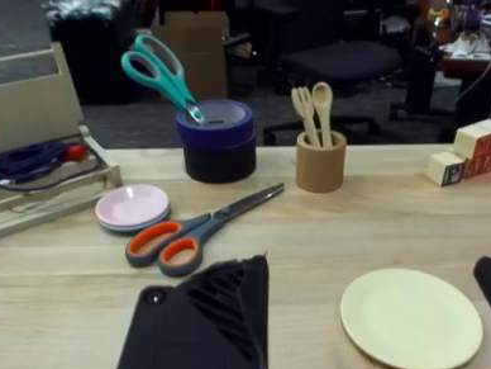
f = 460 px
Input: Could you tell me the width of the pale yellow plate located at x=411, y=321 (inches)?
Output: My estimate is 4.5 in.
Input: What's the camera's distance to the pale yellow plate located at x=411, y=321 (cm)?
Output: 38.6 cm from the camera.
